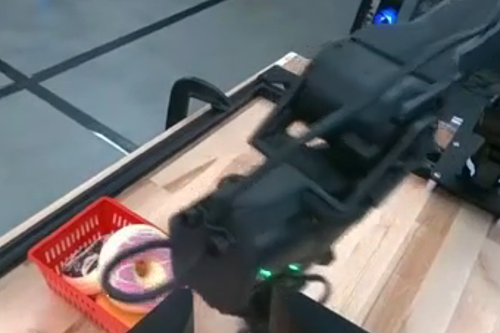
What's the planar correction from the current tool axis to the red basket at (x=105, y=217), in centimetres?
10.9 centimeters to the left; 11.7 centimeters down.
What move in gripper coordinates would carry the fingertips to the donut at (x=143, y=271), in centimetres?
5.9 centimeters to the left; 14.2 centimeters down; 31.0 centimeters forward.
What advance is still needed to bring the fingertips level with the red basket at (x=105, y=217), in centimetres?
39.4 centimeters.
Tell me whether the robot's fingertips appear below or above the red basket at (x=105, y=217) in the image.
Below.
